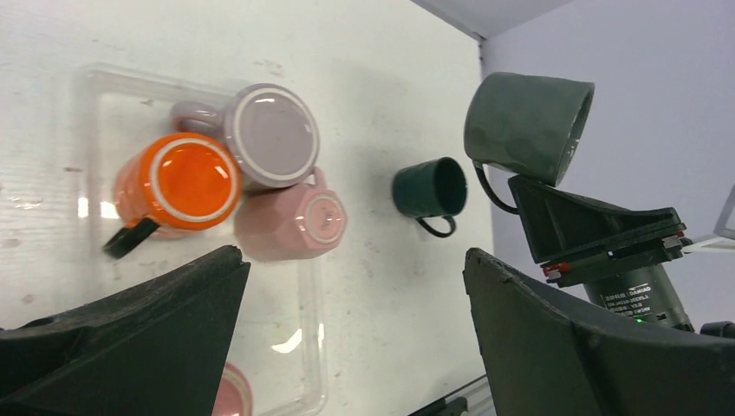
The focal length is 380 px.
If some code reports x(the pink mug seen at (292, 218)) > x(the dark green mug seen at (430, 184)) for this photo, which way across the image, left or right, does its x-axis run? left
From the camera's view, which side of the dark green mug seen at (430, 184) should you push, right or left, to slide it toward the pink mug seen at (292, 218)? right
